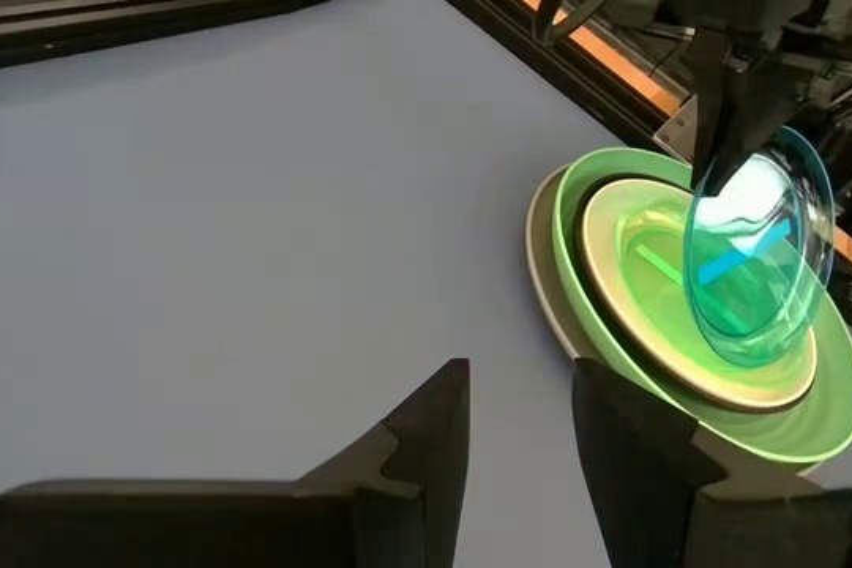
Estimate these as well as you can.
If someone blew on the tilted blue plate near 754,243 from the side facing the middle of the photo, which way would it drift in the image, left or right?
right

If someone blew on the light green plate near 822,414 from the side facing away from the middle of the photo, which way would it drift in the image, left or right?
left

